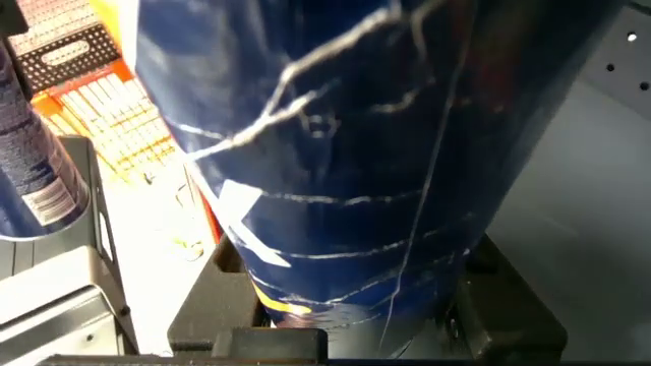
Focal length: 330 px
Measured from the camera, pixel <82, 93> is 65.7 centimeters away.
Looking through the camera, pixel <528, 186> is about 21.7 centimeters away.
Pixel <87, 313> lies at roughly 34.1 centimeters from the camera.
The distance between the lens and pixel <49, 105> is 60.3 centimeters.
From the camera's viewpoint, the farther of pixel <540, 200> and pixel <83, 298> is pixel <83, 298>.
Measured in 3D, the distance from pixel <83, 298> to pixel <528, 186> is 40.9 centimeters.
